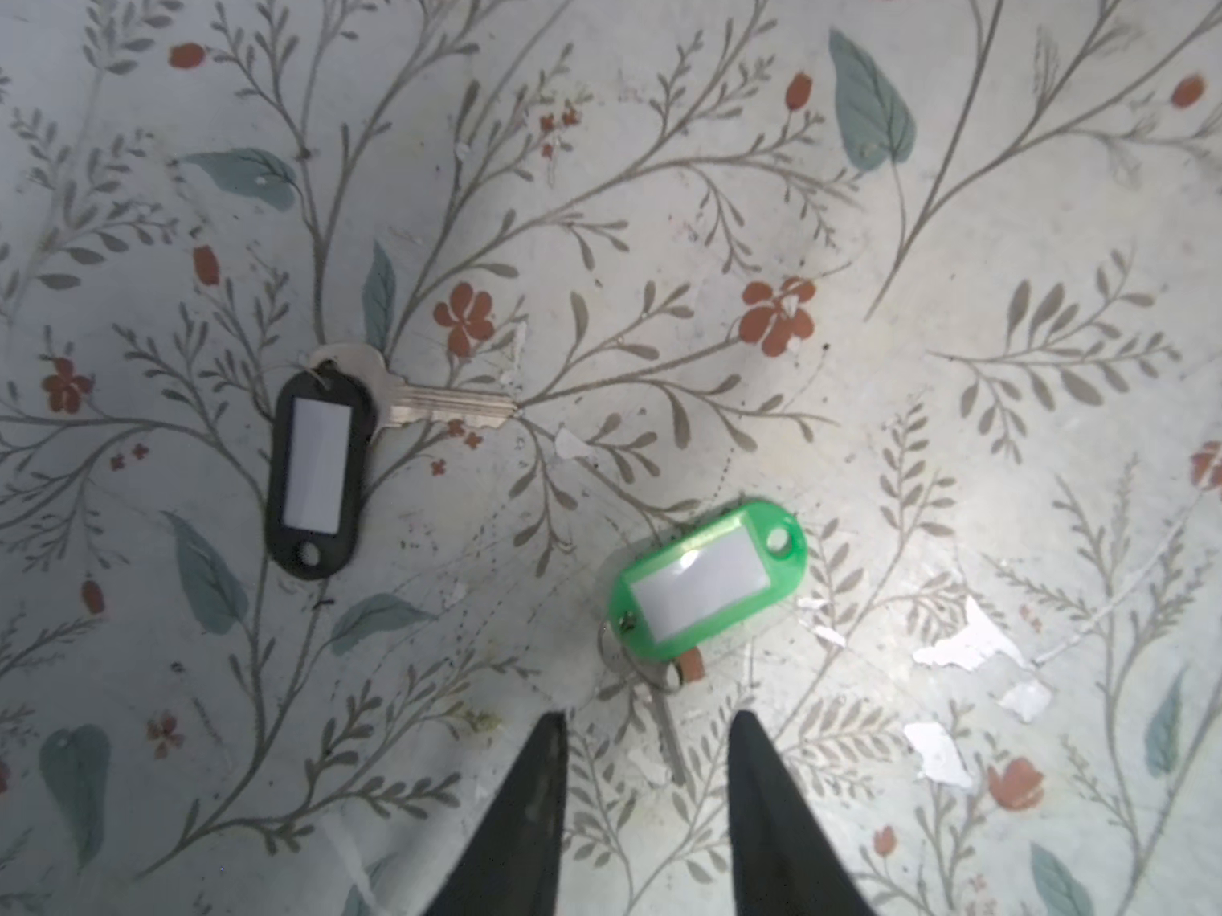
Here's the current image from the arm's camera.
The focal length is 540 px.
[request] If I tell someone standing where the camera is to look right of the bright green tag at pixel (705, 588) to find the white insert, is that correct advice?
[reply] no
[request] Measured horizontally, which side edge of the photo is a longer distance from the white insert: left or right?
[reply] right
